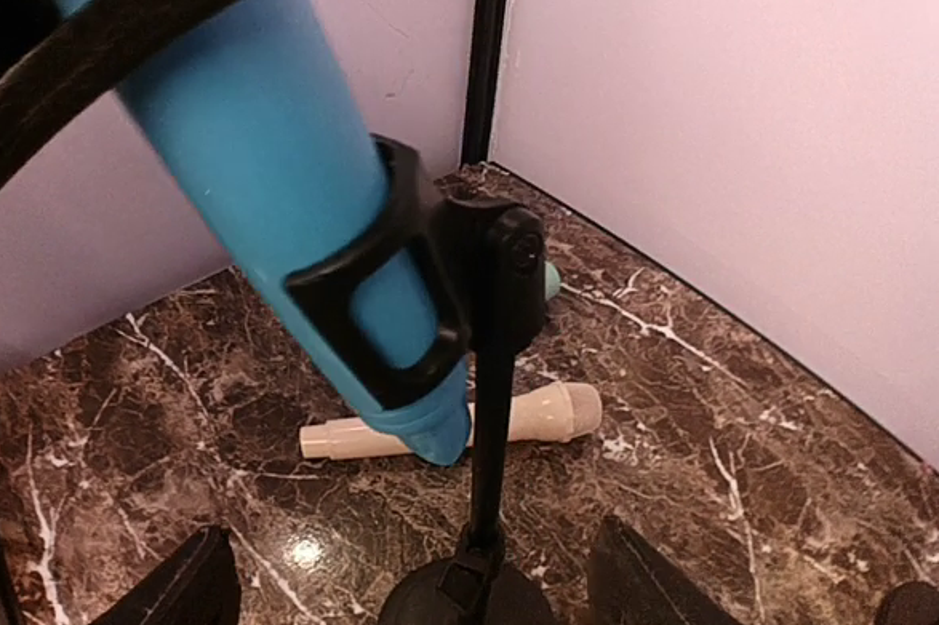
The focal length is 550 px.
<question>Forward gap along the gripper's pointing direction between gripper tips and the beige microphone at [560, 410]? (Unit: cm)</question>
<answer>Close to 25.4 cm.</answer>
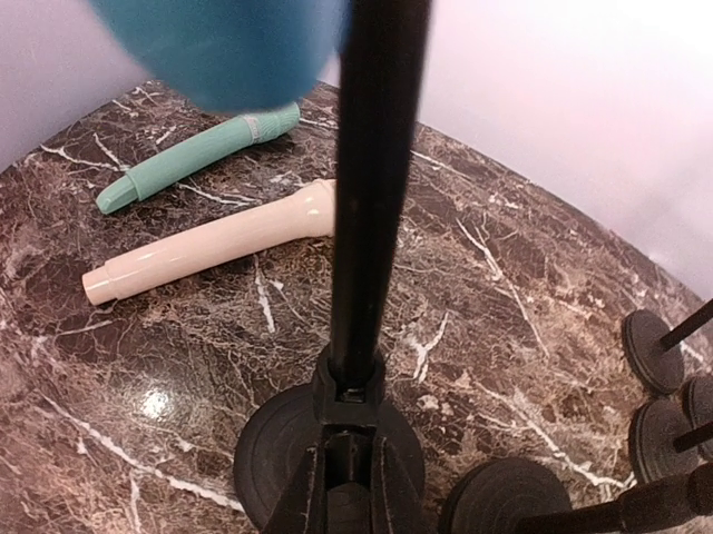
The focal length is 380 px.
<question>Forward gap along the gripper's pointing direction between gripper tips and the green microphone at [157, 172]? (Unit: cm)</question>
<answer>Close to 25.3 cm.</answer>
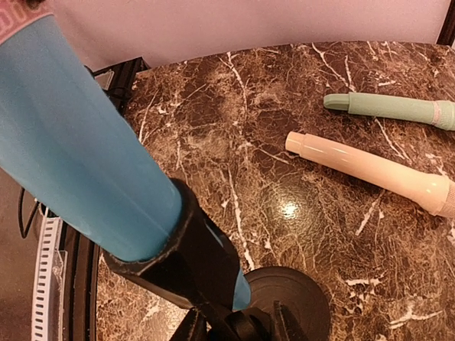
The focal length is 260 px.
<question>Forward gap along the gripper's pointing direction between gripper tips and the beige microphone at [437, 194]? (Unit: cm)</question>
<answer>Close to 14.4 cm.</answer>
